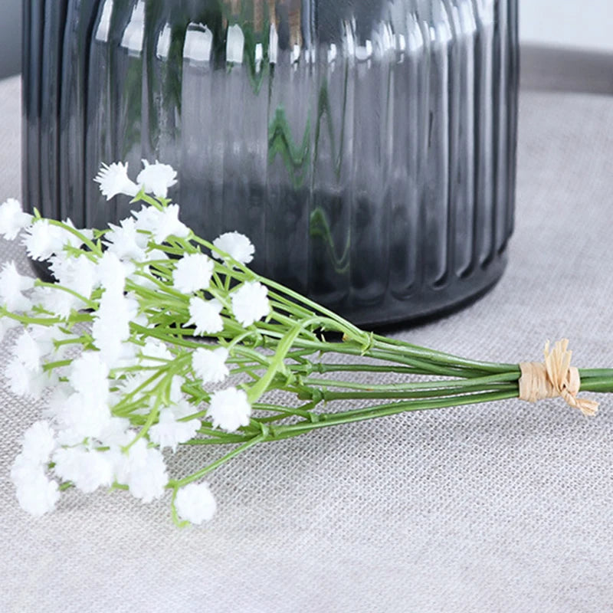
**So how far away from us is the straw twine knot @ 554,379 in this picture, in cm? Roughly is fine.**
52cm

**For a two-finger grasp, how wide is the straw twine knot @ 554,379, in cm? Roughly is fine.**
2cm

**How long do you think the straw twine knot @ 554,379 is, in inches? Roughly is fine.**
1in

